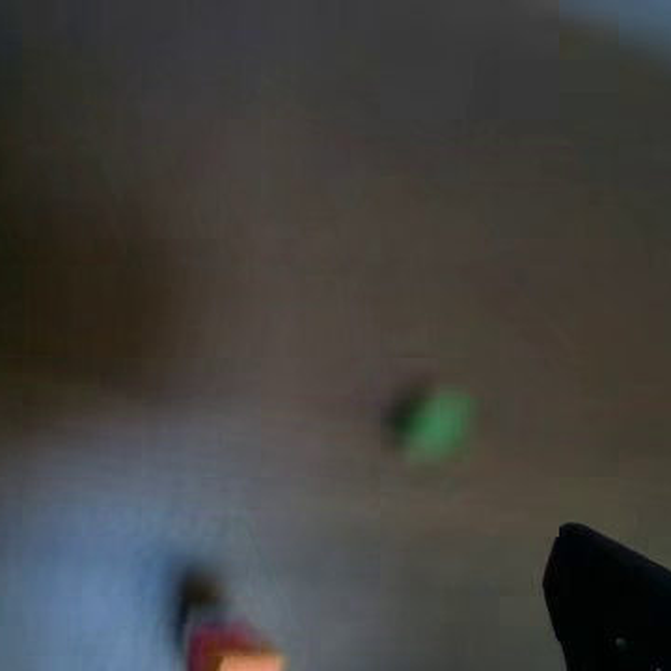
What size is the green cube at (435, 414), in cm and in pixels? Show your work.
Physical size ≈ 4.9 cm
Endpoints: (435, 386), (435, 459)
Size in pixels = 459 − 386 = 73 px
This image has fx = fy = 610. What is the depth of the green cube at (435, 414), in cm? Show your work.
Depth = focal length × physical size / size in pixels = 610 × 4.9 / 73 = 40.9 cm
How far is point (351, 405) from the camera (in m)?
0.388
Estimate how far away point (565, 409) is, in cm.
44.8
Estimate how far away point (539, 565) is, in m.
0.410
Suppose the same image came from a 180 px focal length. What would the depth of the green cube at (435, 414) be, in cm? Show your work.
Depth = focal length × physical size / size in pixels = 180 × 4.9 / 73 = 12.1 cm
